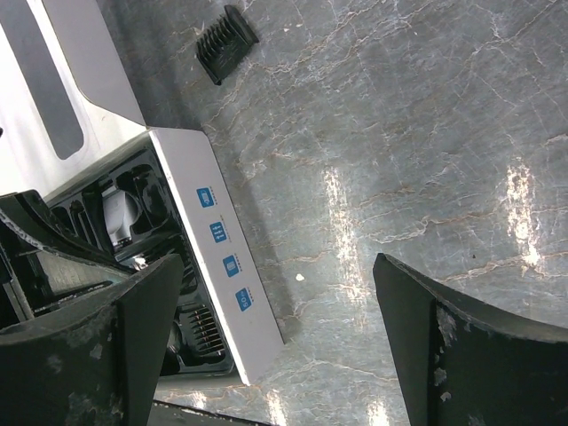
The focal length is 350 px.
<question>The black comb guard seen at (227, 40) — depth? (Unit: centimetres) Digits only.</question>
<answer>26.9</answer>
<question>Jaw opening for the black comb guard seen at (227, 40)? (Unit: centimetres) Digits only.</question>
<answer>4.9</answer>
